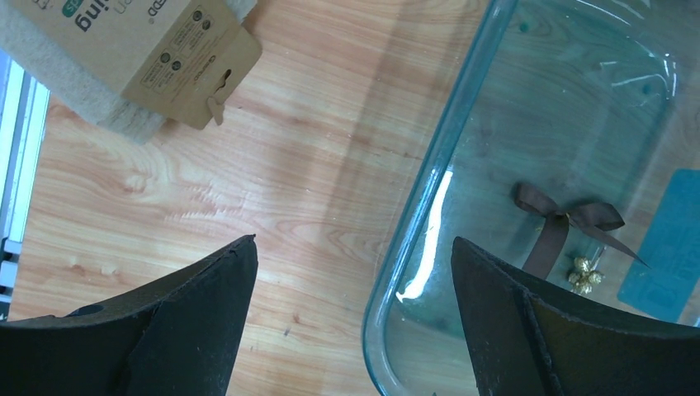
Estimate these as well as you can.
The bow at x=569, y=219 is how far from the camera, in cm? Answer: ~30.7 cm
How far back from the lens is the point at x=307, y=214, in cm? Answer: ~29.2 cm
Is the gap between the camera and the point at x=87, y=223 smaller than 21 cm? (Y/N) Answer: N
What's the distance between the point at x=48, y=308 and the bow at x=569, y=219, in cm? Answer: ~43.5 cm
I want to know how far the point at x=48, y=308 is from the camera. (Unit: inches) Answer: ~11.0 in
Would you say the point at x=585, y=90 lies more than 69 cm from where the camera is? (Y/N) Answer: N
